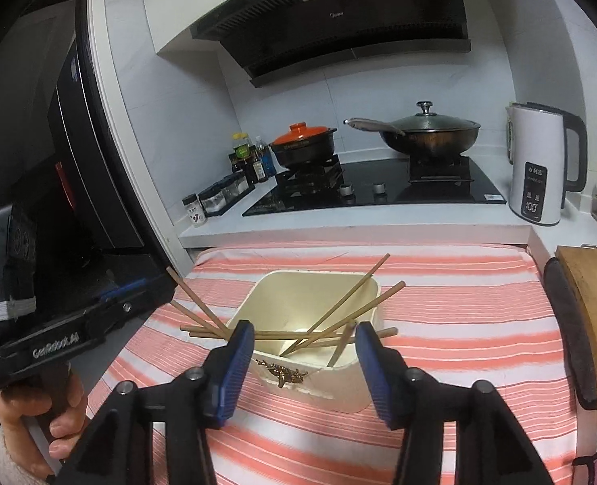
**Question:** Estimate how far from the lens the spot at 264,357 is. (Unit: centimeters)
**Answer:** around 22.1 cm

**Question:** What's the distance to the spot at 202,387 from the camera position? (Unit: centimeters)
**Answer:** around 7.4 cm

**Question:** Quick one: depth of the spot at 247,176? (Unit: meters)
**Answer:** around 1.046 m

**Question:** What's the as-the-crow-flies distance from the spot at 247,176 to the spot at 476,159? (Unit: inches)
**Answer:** around 37.1 in

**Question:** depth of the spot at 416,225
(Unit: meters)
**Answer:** around 0.462 m

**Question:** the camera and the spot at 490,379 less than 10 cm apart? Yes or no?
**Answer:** no

